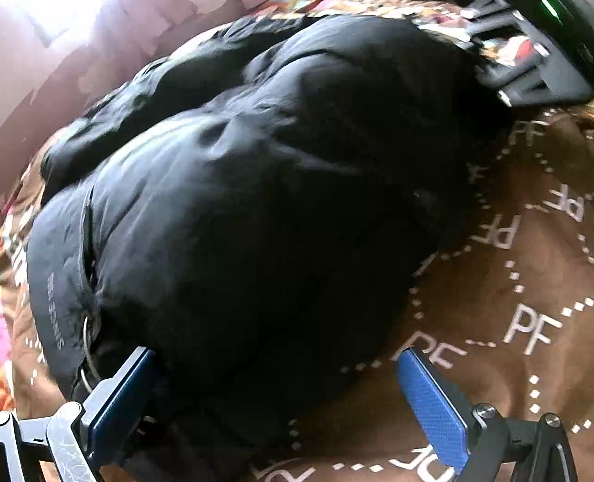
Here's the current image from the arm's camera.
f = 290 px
[INFO] straight-line distance the black puffer jacket near (255, 214) to pixel (210, 31) (centimeters): 67.8
[INFO] camera depth of the black puffer jacket near (255, 214) (centimeters): 11.3
[INFO] real distance pixel (297, 249) to pixel (76, 384) (centimeters): 13.9
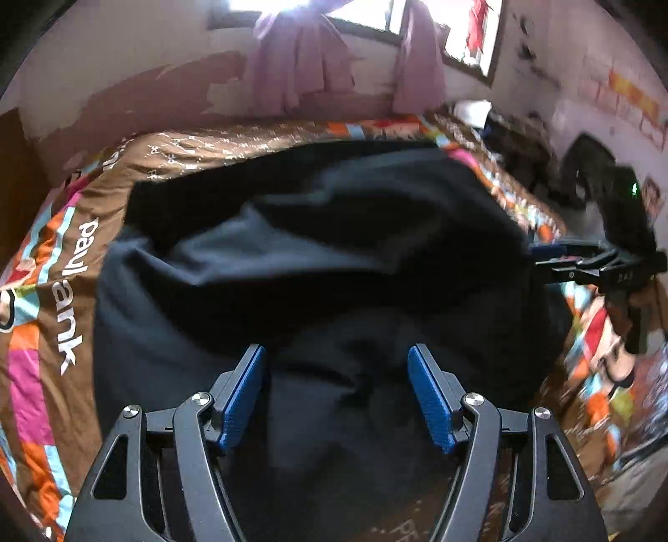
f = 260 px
[INFO] straight-line distance pixel (202, 124) to pixel (393, 124) (centimeters): 81.2
[INFO] camera depth of pixel (335, 112) (centimeters): 94.6
[INFO] real distance pixel (344, 83) to pixel (335, 112) (centimeters): 14.4
